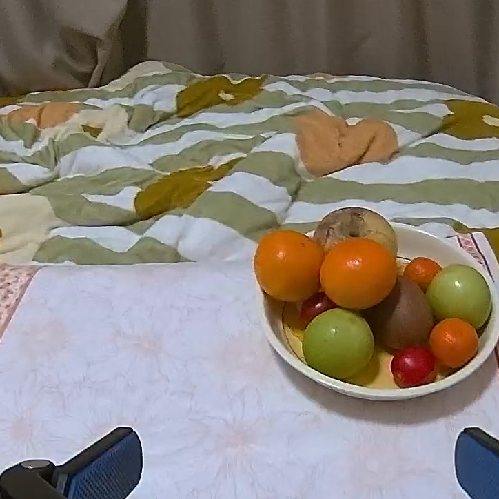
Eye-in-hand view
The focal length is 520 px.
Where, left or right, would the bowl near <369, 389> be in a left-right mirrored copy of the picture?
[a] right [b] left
b
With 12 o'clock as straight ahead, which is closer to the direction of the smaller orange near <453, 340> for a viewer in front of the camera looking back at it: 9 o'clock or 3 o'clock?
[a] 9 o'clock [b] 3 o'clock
a
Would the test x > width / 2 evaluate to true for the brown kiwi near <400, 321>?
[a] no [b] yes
b
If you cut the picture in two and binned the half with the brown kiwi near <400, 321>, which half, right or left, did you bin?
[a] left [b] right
b
